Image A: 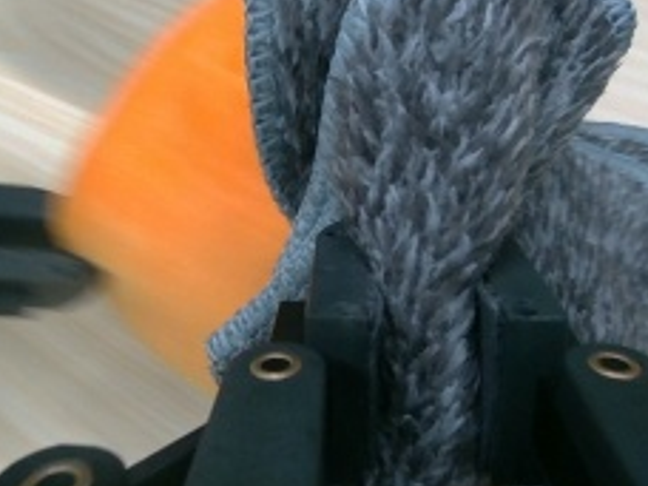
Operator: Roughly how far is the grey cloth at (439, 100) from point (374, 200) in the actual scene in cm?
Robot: ~1.5 cm
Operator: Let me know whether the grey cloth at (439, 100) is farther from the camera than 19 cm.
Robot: no
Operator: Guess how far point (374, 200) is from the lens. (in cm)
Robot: ~8.0 cm
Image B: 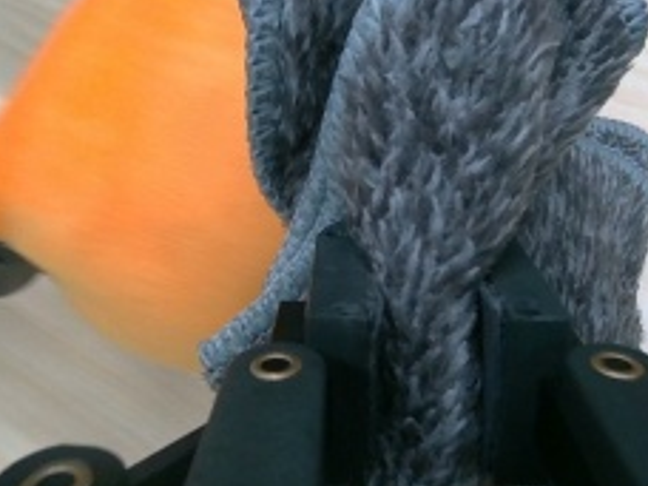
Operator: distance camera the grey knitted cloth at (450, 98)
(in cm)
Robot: ~7.5 cm
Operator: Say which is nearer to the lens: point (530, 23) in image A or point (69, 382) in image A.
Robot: point (530, 23) in image A
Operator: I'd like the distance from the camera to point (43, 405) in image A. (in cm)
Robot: ~23.4 cm
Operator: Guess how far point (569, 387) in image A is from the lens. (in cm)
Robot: ~6.8 cm
